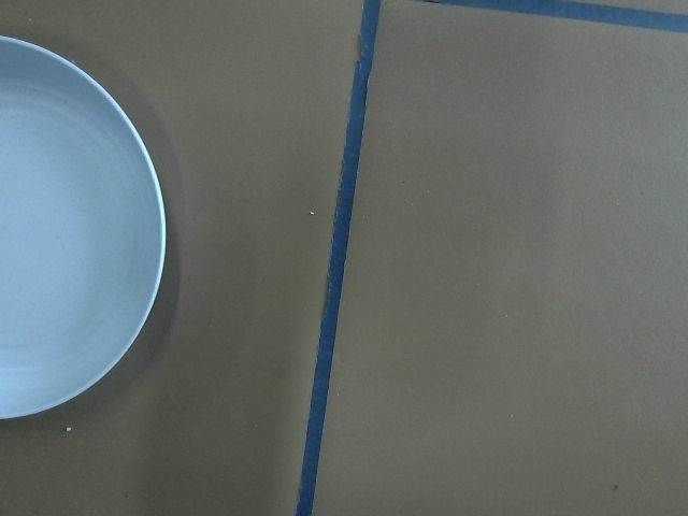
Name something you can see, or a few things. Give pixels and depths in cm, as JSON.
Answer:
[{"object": "blue plate", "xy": [66, 227], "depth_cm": 31.2}]

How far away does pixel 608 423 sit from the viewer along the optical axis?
0.313m

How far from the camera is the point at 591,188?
0.305 m

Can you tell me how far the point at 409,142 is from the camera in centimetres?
30.7

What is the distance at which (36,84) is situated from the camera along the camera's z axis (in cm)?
30.0

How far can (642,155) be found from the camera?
0.303 meters

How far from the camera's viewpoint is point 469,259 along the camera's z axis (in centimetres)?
31.0

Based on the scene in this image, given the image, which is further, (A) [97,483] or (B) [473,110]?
(A) [97,483]

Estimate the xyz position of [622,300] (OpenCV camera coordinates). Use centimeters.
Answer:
(17.3, 2.7, 30.9)

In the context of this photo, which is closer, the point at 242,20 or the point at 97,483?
the point at 242,20

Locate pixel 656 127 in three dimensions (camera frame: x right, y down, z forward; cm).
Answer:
(18.9, -7.8, 30.1)

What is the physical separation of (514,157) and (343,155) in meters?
0.105

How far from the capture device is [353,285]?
0.314 meters

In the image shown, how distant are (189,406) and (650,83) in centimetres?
35.1

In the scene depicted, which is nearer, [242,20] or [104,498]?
[242,20]

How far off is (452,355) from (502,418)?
0.052 m

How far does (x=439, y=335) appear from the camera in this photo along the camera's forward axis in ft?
1.030

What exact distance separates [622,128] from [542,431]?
19.5 centimetres
